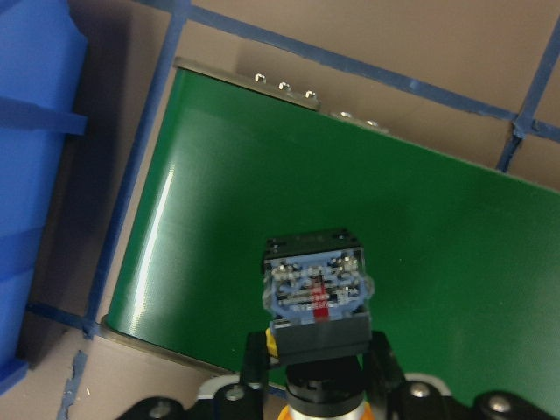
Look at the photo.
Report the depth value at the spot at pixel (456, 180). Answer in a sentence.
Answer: That's 0.218 m.
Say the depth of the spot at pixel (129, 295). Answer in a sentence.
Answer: I'd say 0.234 m.
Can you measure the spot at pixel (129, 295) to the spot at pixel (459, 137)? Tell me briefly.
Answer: Just about 0.235 m.
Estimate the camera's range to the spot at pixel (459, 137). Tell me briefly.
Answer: Somewhere near 0.280 m.
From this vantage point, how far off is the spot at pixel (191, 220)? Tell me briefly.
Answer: 0.228 m or so.
